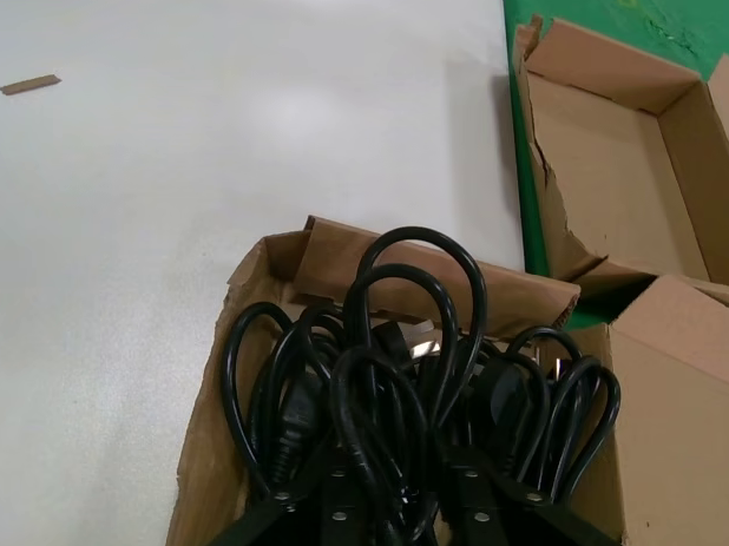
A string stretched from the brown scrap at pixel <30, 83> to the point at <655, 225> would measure 49.8 cm.
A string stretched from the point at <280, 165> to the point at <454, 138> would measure 15.4 cm.
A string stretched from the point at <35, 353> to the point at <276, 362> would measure 12.3 cm.
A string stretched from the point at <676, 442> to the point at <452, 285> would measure 18.3 cm.
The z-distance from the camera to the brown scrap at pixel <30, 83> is 29.8 cm.
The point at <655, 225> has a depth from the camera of 41.2 cm.
